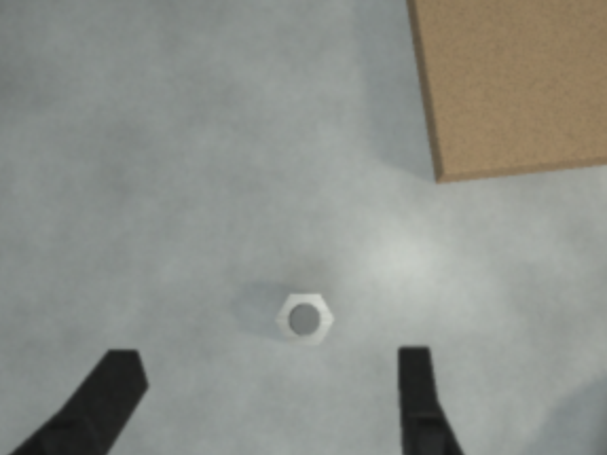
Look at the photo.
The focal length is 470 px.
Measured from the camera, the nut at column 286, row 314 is 237 mm away.
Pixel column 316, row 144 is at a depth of 268 mm.
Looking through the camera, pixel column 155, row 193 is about 269 mm away.
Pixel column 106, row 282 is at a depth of 261 mm.
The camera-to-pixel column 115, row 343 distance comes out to 254 mm.
